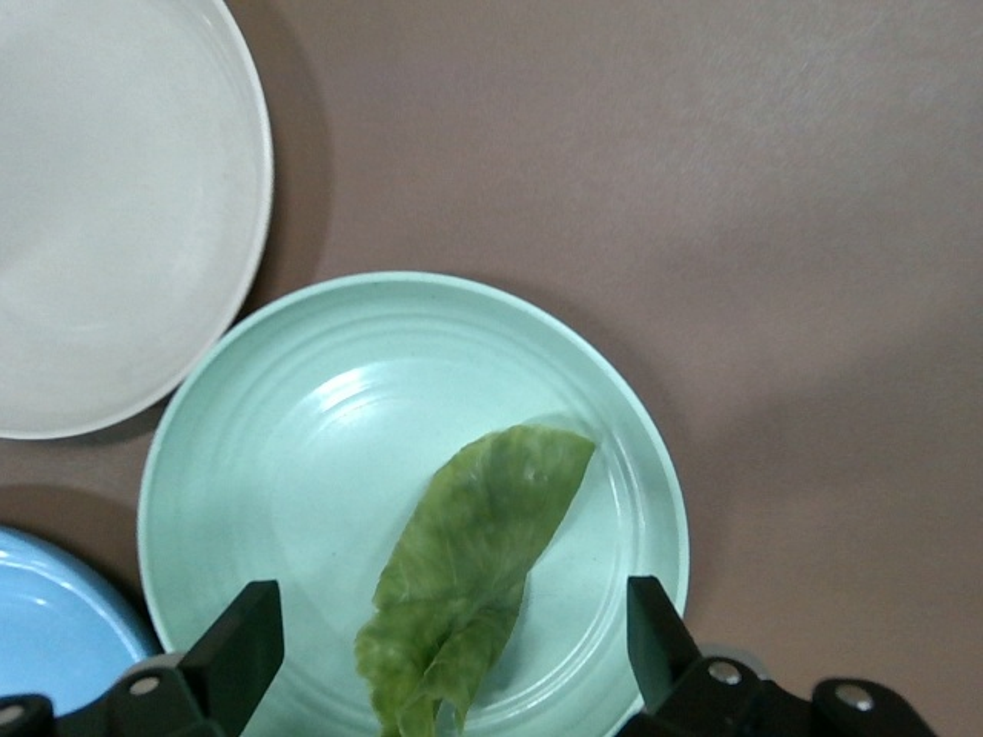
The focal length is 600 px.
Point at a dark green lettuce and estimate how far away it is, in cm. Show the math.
Pixel: (469, 575)
Edges: (395, 545), (521, 603)
Apparent size = √((521 - 395)² + (603 - 545)²) = 139 px
Real size ≈ 5.2 cm
Distance = focal length × real size / apparent size = 600 × 5.2 / 139 = 22.4 cm
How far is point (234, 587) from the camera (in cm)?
22.6
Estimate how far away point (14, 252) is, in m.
0.229
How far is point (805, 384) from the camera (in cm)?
21.6
